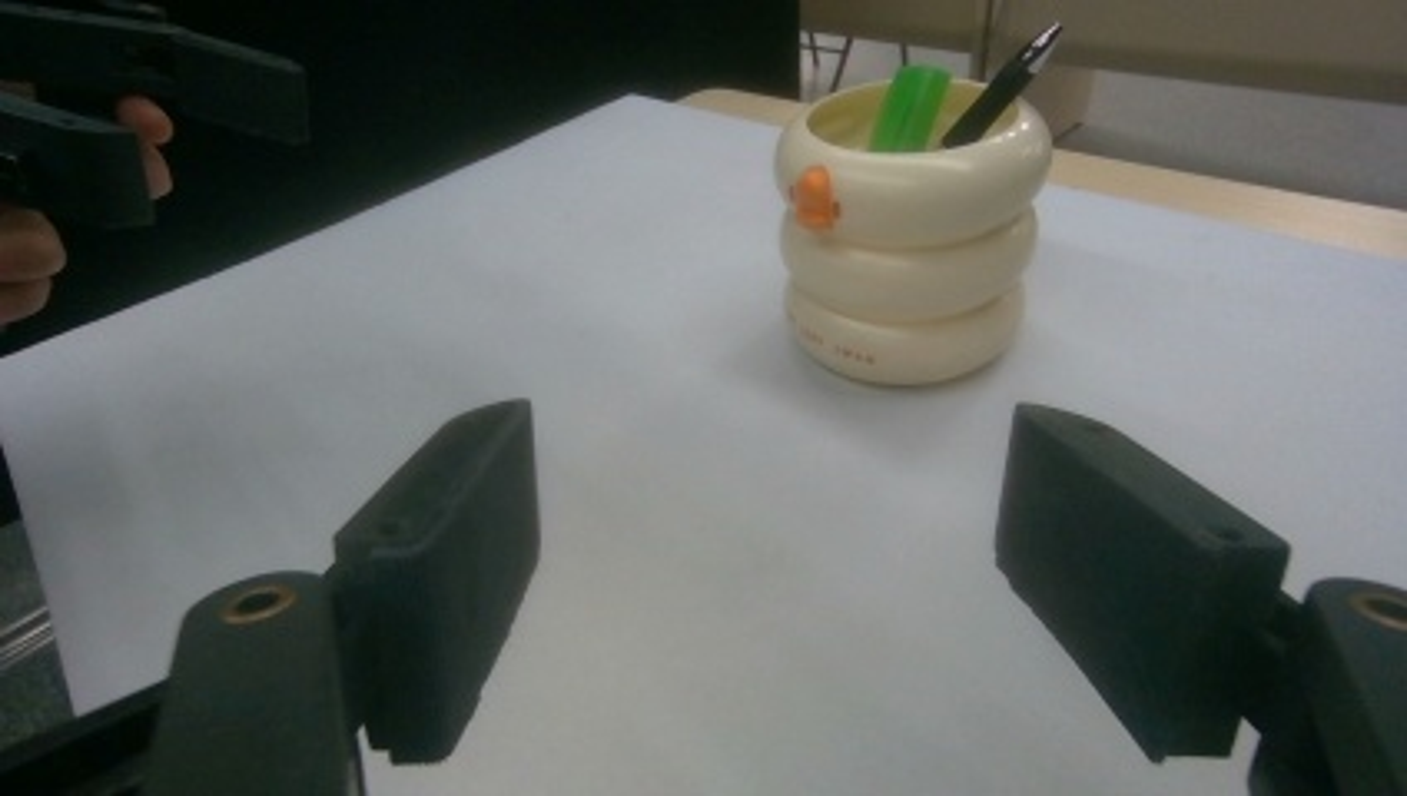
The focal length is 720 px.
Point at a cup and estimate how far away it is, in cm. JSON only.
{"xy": [910, 227], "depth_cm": 24.9}
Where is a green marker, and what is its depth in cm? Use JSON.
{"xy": [917, 91], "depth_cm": 28.2}
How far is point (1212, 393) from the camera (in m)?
0.279
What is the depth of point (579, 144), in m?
0.569
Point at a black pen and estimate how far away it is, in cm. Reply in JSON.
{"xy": [1003, 91], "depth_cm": 26.4}
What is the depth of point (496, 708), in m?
0.216
